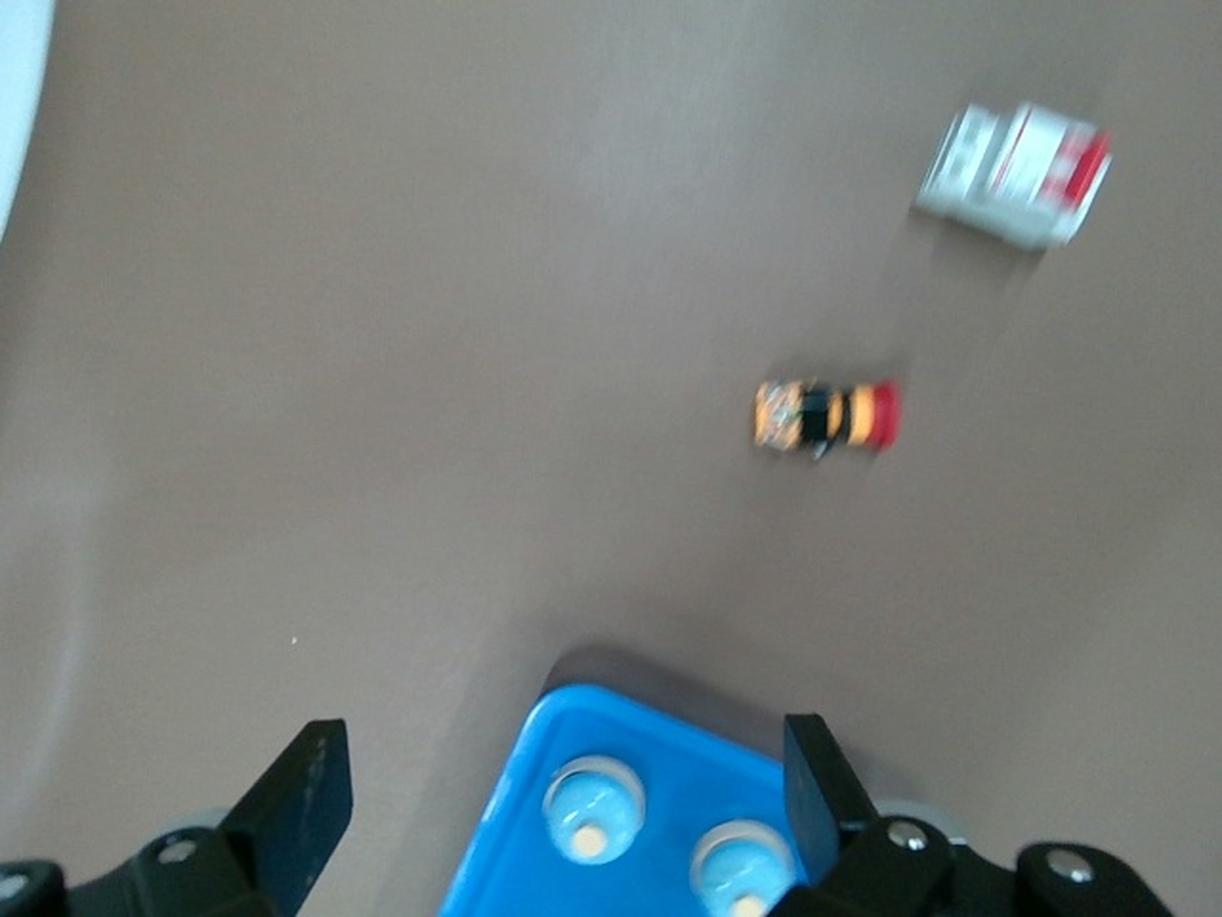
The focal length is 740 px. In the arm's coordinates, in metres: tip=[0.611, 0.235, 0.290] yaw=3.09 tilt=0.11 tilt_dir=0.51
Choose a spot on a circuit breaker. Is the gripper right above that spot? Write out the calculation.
Circuit breaker: pixel (1011, 174)
Spot straight below the gripper: (636, 476)
Offset right in the picture ≈ 0.184 m
Offset up in the picture ≈ 0.160 m
Picture right, in the arm's axes = (cos(yaw), sin(yaw)) = (cos(3.09), sin(3.09)) = (-0.999, 0.052)
Picture up, in the arm's axes = (-sin(yaw), cos(yaw)) = (-0.052, -0.999)
Move = offset right * picture right + offset up * picture up = 0.184 * (-0.999, 0.052) + 0.160 * (-0.052, -0.999) = (-0.192, -0.150) m
Target = tip + move = (0.611, 0.235) + (-0.192, -0.150) = (0.419, 0.085) m
Distance to move = sqrt((-0.192)^2 + (-0.150)^2) = 0.244 m
Lined up (within 0.02 m)? 0.244 >= 0.02, so no
